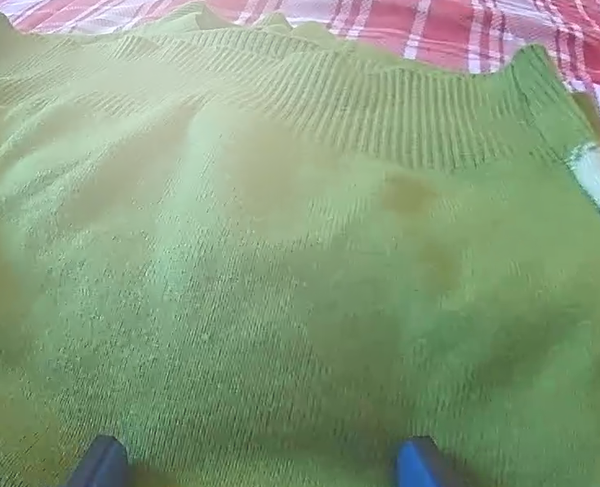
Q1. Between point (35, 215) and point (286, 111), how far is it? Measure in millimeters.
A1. ~107 mm.

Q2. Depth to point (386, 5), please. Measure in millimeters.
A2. ~348 mm.

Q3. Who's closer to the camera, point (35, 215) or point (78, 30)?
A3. Point (35, 215).

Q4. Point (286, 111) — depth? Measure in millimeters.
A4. ~205 mm.

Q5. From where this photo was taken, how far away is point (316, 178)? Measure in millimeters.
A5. ~168 mm.

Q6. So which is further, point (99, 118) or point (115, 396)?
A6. Point (99, 118).

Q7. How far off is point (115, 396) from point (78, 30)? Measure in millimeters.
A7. ~358 mm.

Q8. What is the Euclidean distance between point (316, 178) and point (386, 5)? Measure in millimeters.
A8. ~249 mm.

